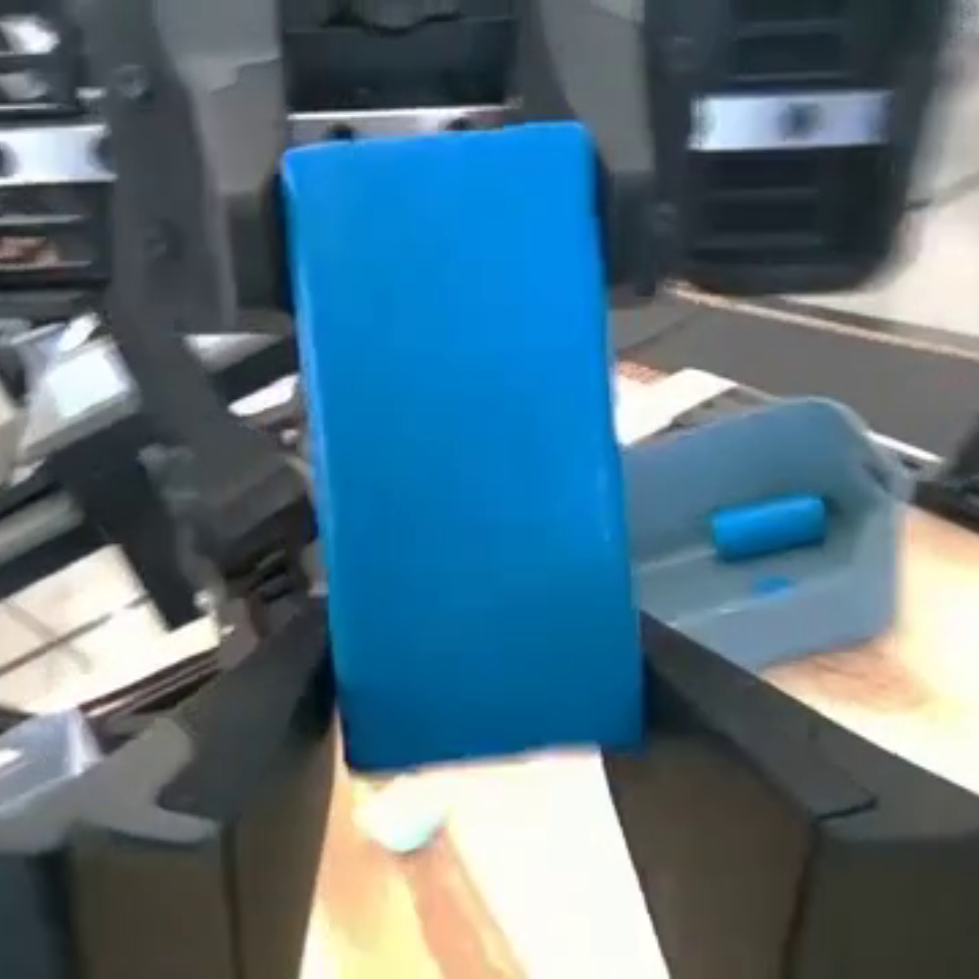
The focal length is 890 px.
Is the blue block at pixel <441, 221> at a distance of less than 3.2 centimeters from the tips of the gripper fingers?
No.
